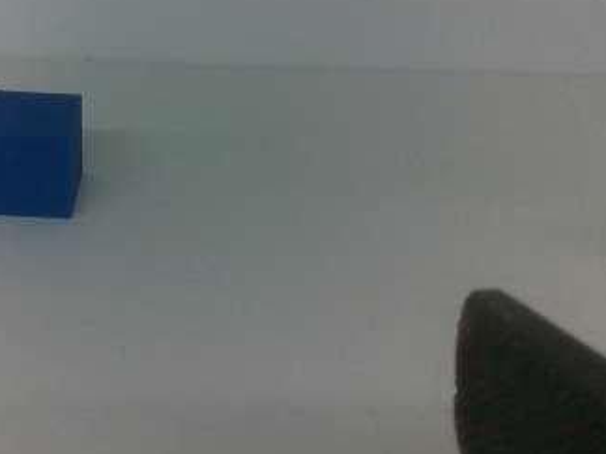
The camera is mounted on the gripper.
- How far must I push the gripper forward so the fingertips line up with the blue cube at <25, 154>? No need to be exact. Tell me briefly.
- I'd say 305 millimeters.
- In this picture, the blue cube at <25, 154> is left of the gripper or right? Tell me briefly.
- Left for the blue cube at <25, 154>.
